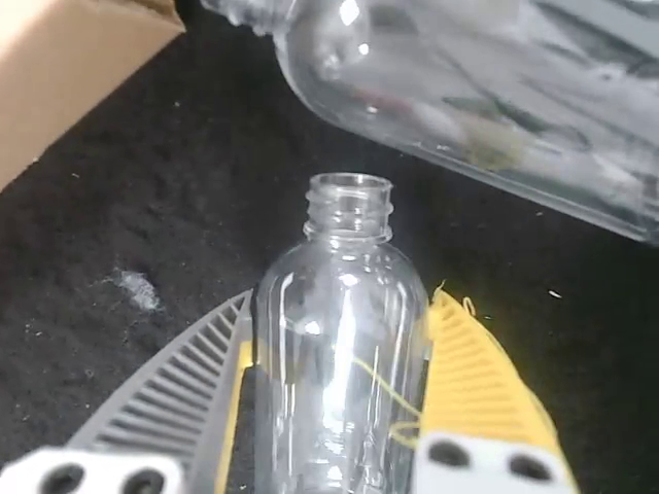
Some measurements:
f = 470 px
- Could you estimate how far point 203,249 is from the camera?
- Roughly 135 millimeters
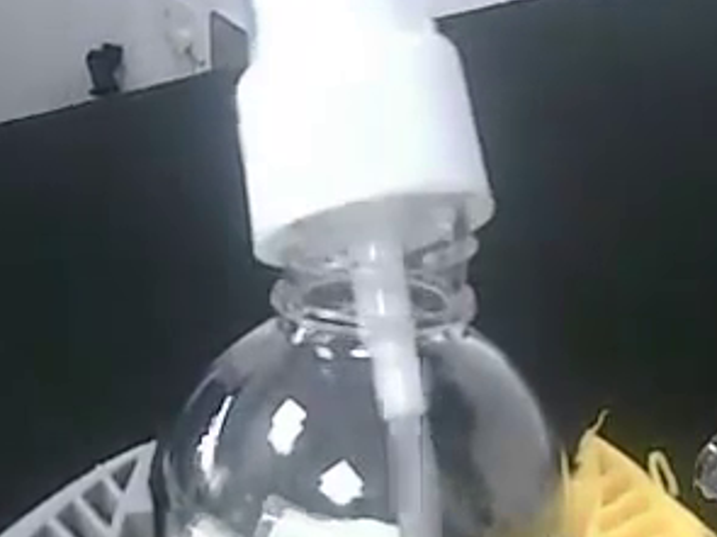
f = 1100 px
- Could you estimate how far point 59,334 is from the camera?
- Roughly 388 millimeters
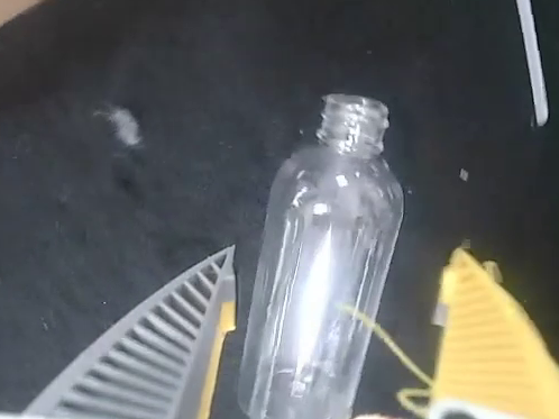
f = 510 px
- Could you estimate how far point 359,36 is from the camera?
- Roughly 159 millimeters
